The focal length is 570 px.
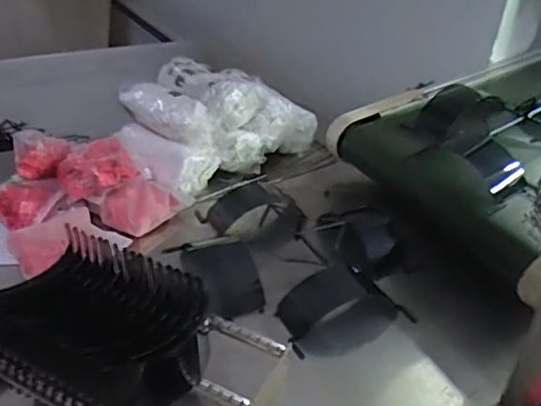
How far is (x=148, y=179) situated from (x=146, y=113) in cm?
16.7

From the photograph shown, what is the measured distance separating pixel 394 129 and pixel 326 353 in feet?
1.51

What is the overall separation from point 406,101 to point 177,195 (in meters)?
0.46

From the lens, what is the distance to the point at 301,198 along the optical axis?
1.05 meters

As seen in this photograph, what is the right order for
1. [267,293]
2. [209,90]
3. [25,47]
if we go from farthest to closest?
[25,47]
[209,90]
[267,293]

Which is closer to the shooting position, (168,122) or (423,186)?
(423,186)

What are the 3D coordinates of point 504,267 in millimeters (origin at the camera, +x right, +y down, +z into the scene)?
(301, 83, 756)

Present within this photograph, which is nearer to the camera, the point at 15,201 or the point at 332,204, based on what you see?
the point at 15,201

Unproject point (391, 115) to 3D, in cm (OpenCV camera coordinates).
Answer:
(21.4, -15.6, 103.4)

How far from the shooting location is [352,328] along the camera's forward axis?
0.76 meters

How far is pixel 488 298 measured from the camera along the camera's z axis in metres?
0.76

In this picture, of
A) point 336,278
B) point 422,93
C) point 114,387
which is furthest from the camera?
point 422,93

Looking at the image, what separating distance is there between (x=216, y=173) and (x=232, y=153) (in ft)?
0.15

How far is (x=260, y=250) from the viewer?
0.86 metres

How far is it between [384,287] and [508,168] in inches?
10.40

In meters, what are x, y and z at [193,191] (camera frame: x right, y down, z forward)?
(-0.130, -0.020, 0.958)

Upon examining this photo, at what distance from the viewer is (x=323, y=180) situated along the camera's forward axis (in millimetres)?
1084

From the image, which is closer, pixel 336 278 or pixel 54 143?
pixel 336 278

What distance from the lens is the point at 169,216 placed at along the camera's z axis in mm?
903

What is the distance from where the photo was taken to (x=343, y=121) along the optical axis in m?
1.02

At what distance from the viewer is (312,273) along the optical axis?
789 millimetres

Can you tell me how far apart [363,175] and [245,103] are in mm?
261

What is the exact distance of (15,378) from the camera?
545 millimetres
